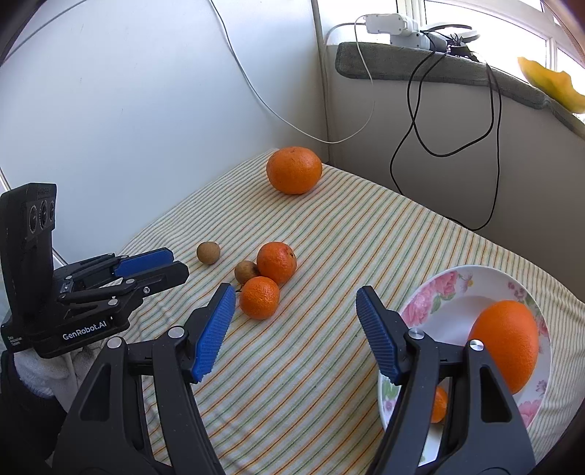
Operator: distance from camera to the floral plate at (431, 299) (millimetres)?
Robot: 146 millimetres.
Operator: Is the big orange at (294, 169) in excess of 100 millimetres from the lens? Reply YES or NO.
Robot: YES.
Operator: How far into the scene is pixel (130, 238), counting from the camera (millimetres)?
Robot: 286 millimetres.
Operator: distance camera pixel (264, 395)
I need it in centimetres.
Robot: 13.5 centimetres.
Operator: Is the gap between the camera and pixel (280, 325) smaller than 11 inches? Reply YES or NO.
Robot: YES.
